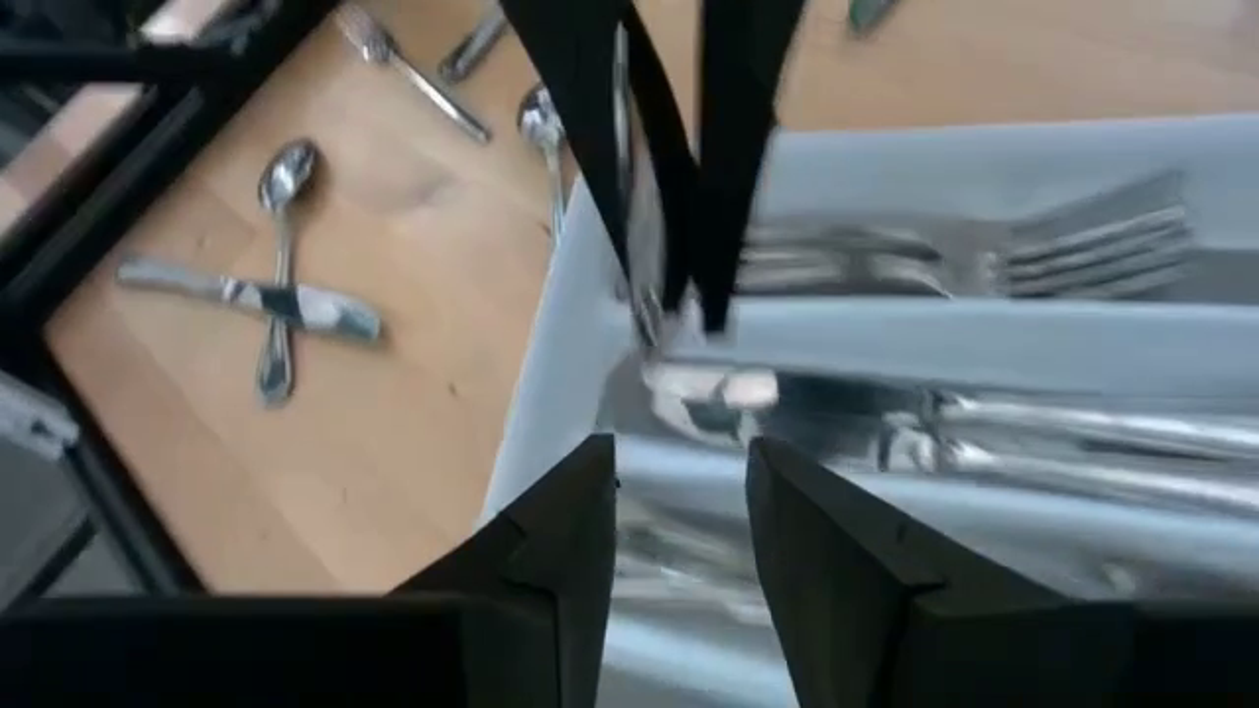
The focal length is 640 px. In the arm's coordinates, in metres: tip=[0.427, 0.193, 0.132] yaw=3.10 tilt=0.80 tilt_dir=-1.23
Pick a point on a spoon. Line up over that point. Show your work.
Spoon: pixel (286, 176)
Where the gripper would land: (798, 535)
Gap right in the image ≈ -0.289 m
Gap up in the image ≈ 0.222 m
Image right, in the arm's axes = (cos(yaw), sin(yaw)) = (cos(3.10), sin(3.10)) = (-0.999, 0.042)
Image up, in the arm's axes = (-sin(yaw), cos(yaw)) = (-0.042, -0.999)
Move = gap right * image right + gap up * image up = -0.289 * (-0.999, 0.042) + 0.222 * (-0.042, -0.999) = (0.279, -0.234) m
Goal = tip + move = (0.427, 0.193) + (0.279, -0.234) = (0.706, -0.041) m
Distance to move = sqrt(0.279^2 + (-0.234)^2) = 0.364 m
Lined up already (within 0.02 m)? 0.364 >= 0.02, so no
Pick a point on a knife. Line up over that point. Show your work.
Knife: pixel (321, 311)
Where the gripper would land: (798, 535)
Gap right in the image ≈ -0.236 m
Gap up in the image ≈ 0.120 m
Image right, in the arm's axes = (cos(yaw), sin(yaw)) = (cos(3.10), sin(3.10)) = (-0.999, 0.042)
Image up, in the arm's axes = (-sin(yaw), cos(yaw)) = (-0.042, -0.999)
Move = gap right * image right + gap up * image up = -0.236 * (-0.999, 0.042) + 0.120 * (-0.042, -0.999) = (0.231, -0.130) m
Goal = tip + move = (0.427, 0.193) + (0.231, -0.130) = (0.658, 0.063) m
Distance to move = sqrt(0.231^2 + (-0.130)^2) = 0.265 m
Lined up already (within 0.02 m)? 0.265 >= 0.02, so no
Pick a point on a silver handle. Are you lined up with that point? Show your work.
Silver handle: pixel (439, 95)
Where the gripper would land: (798, 535)
Gap right in the image ≈ -0.186 m
Gap up in the image ≈ 0.259 m
Image right, in the arm's axes = (cos(yaw), sin(yaw)) = (cos(3.10), sin(3.10)) = (-0.999, 0.042)
Image up, in the arm's axes = (-sin(yaw), cos(yaw)) = (-0.042, -0.999)
Move = gap right * image right + gap up * image up = -0.186 * (-0.999, 0.042) + 0.259 * (-0.042, -0.999) = (0.175, -0.267) m
Goal = tip + move = (0.427, 0.193) + (0.175, -0.267) = (0.602, -0.074) m
Distance to move = sqrt(0.175^2 + (-0.267)^2) = 0.319 m
Lined up (within 0.02 m)? 0.319 >= 0.02, so no
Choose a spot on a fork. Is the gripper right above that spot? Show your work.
Fork: pixel (368, 32)
Where the gripper would land: (798, 535)
Gap right in the image ≈ -0.252 m
Gap up in the image ≈ 0.334 m
Image right, in the arm's axes = (cos(yaw), sin(yaw)) = (cos(3.10), sin(3.10)) = (-0.999, 0.042)
Image up, in the arm's axes = (-sin(yaw), cos(yaw)) = (-0.042, -0.999)
Move = gap right * image right + gap up * image up = -0.252 * (-0.999, 0.042) + 0.334 * (-0.042, -0.999) = (0.238, -0.344) m
Goal = tip + move = (0.427, 0.193) + (0.238, -0.344) = (0.665, -0.151) m
Distance to move = sqrt(0.238^2 + (-0.344)^2) = 0.418 m
Lined up (within 0.02 m)? 0.418 >= 0.02, so no
